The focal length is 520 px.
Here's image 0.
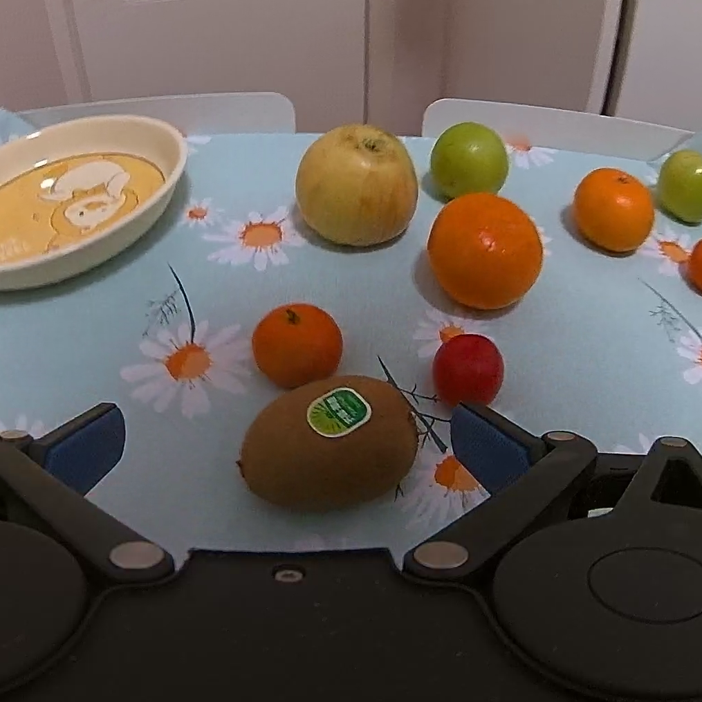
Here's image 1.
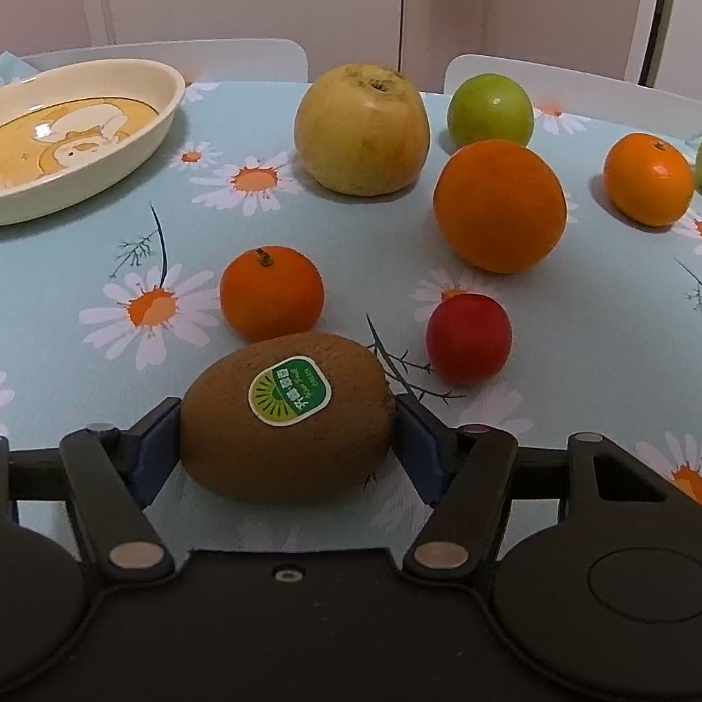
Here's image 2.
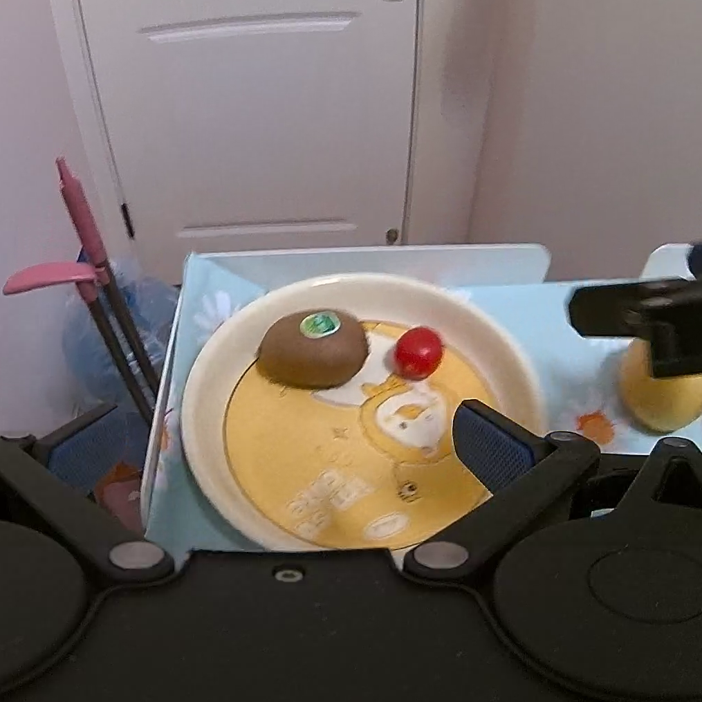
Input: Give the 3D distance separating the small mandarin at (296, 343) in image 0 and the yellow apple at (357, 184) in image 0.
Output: 100 mm
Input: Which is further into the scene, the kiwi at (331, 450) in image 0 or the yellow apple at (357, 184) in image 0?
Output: the yellow apple
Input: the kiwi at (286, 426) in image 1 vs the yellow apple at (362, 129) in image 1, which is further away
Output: the yellow apple
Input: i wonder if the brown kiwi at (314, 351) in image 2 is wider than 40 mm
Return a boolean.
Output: true
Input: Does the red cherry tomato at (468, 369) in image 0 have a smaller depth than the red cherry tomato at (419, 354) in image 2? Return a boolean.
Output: true
